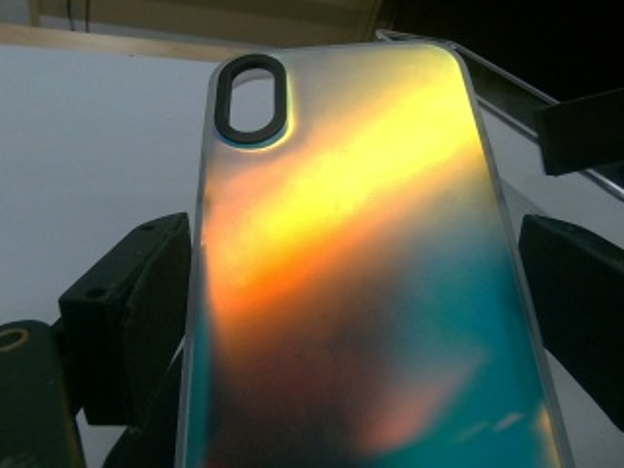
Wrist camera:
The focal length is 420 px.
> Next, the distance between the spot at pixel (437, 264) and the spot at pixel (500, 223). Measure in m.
About 0.017 metres
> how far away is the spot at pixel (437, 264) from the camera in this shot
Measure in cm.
About 8.4 centimetres
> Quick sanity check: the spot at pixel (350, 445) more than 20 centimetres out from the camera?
Nope
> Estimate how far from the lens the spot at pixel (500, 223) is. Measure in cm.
About 8.7 centimetres
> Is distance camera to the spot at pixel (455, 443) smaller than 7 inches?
Yep
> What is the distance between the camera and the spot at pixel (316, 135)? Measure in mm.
About 95 millimetres
